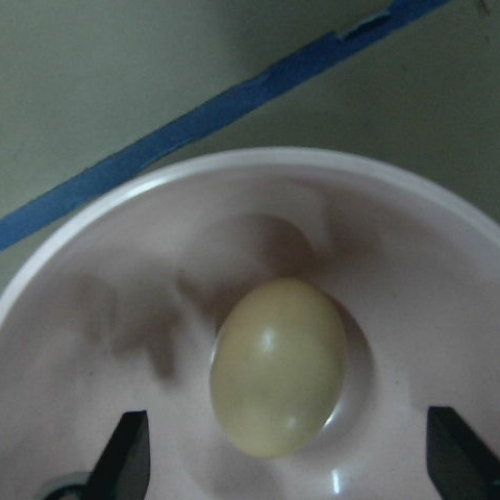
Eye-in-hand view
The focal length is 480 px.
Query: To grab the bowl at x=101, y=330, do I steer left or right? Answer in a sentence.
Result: The bowl at x=101, y=330 is positioned to the gripper's left.
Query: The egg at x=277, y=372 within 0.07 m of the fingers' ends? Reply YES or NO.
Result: YES
